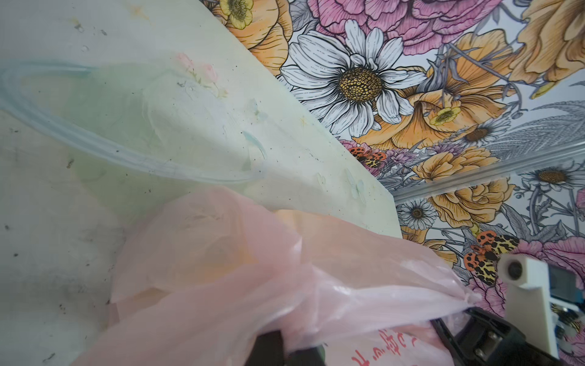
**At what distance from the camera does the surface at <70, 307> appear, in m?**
0.144 m

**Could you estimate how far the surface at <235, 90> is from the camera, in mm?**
343 mm

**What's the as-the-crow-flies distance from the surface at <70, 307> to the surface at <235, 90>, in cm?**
30.4 cm

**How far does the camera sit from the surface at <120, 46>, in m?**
0.228 m

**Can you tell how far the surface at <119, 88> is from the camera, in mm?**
213 mm

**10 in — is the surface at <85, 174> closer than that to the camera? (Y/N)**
Y

